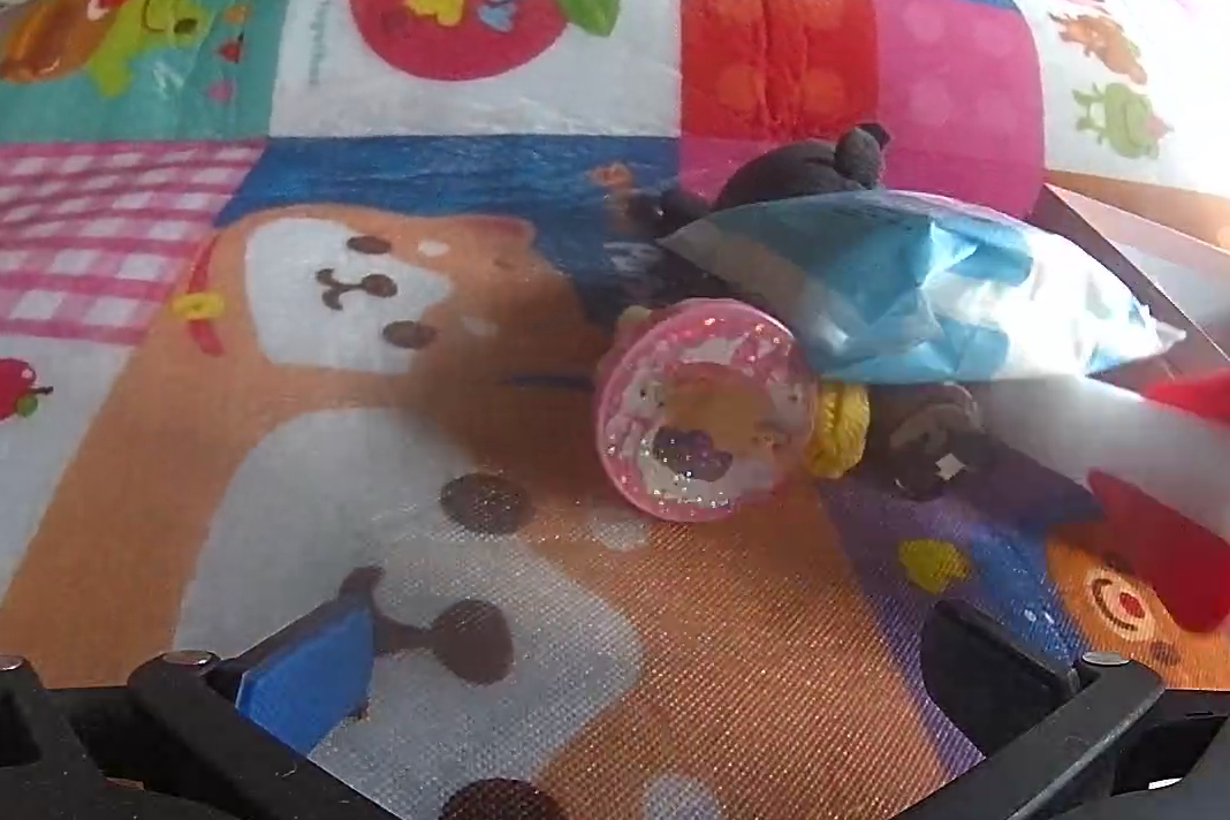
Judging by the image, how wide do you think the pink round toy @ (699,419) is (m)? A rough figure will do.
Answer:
0.05 metres
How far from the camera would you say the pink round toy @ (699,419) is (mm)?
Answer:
200 millimetres
